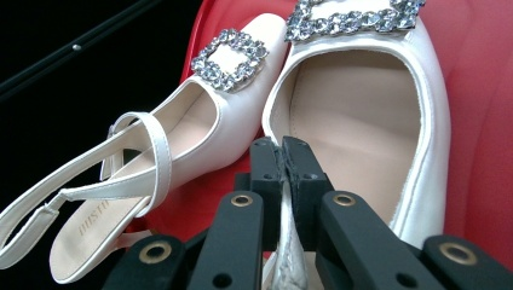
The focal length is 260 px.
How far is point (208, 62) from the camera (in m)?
0.18
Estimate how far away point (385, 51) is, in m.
0.10
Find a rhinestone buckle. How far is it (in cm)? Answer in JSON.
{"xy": [226, 81], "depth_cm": 16.4}
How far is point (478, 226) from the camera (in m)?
0.12
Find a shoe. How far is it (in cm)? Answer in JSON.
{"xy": [202, 126], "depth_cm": 20.7}
